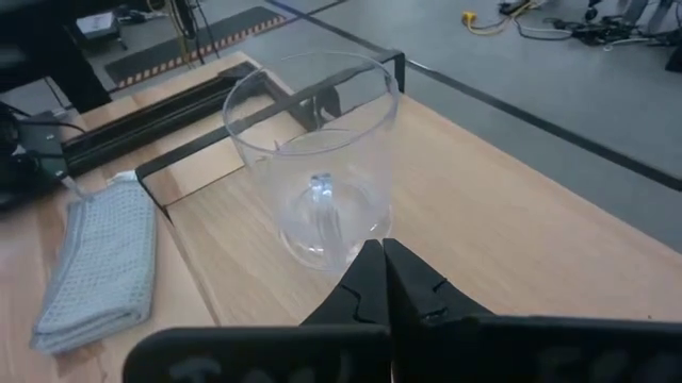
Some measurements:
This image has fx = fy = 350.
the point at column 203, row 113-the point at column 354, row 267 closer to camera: point at column 354, row 267
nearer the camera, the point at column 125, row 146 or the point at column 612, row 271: point at column 612, row 271
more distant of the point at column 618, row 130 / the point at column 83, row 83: point at column 618, row 130
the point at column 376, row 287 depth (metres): 0.075
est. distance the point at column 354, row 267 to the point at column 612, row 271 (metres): 0.148
